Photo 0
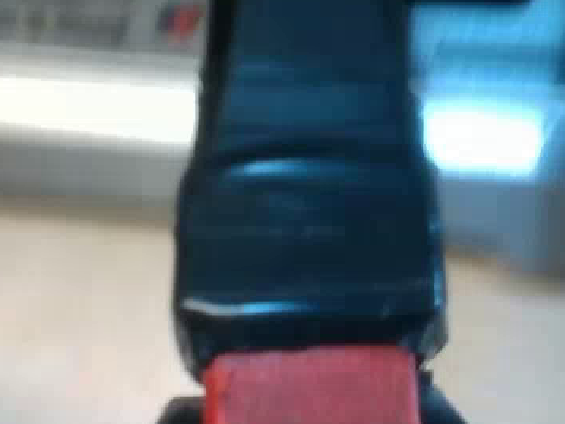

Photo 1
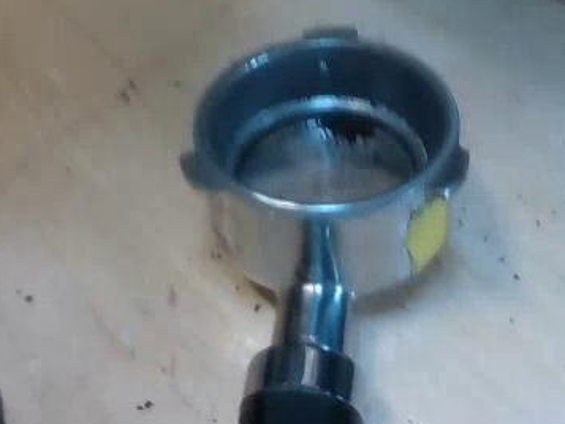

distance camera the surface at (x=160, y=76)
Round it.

approx. 28 centimetres

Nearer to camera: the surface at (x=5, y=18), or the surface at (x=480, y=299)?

the surface at (x=480, y=299)

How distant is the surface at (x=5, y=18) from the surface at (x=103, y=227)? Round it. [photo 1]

approx. 9 centimetres

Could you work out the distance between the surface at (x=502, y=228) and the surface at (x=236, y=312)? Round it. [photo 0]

approx. 14 centimetres

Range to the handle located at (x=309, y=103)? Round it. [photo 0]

approx. 11 centimetres

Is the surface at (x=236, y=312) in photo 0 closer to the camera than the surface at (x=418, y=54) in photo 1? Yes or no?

yes

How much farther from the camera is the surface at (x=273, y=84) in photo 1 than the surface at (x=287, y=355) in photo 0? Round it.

14 centimetres

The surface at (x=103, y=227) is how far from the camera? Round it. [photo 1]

approx. 25 centimetres

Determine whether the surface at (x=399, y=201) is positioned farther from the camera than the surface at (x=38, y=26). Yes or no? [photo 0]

no

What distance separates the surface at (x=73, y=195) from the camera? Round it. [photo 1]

approx. 25 centimetres

